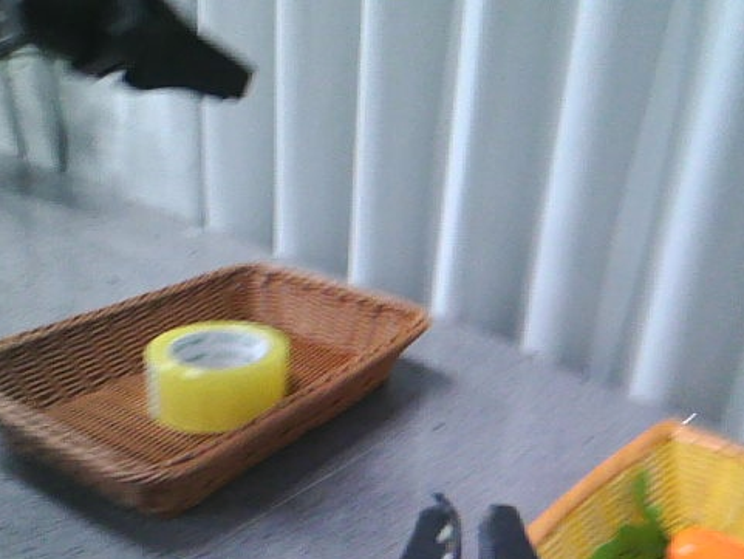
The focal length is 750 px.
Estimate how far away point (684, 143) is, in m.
0.695
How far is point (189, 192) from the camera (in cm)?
110.3
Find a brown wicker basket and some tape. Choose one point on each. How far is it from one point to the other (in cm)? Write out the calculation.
Brown wicker basket: pixel (61, 384), depth ~ 62.5 cm
Tape: pixel (215, 373), depth ~ 58.8 cm
Difference across the image ~ 13.8 cm
Depth difference = 62.5 - 58.8 = 3.7 cm
Straight-line distance = sqrt(difference across the image**2 + depth difference**2) = sqrt(13.8**2 + 3.7**2) = 14.3 cm
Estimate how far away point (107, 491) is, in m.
0.508
